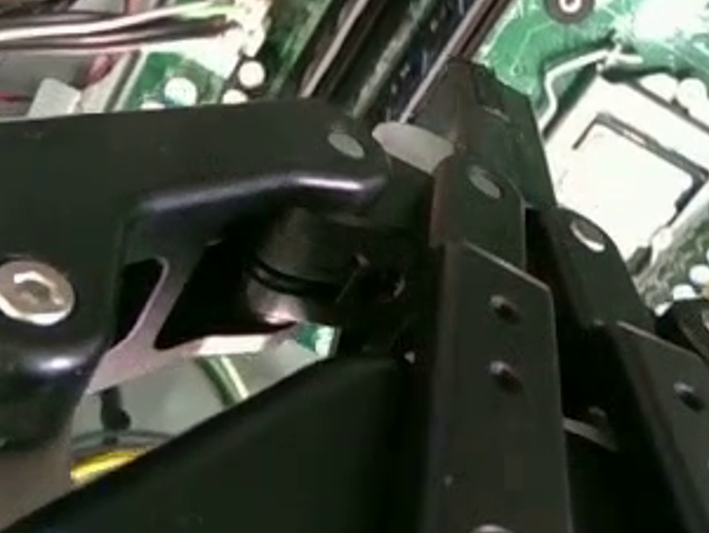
<question>Can you tell how far the point at [121, 510] is from the camera?
A) 0.097 metres
B) 0.067 metres</question>
<answer>B</answer>
<question>Which is further off, the point at [366, 326] or the point at [663, 406]?
A) the point at [663, 406]
B) the point at [366, 326]</question>
<answer>B</answer>
<question>Depth of the point at [248, 432] from the viewer?
A) 0.036 metres
B) 0.077 metres</question>
<answer>B</answer>
<question>Give the depth of the point at [545, 175] relative to the camera.
A) 0.142 metres
B) 0.069 metres</question>
<answer>A</answer>
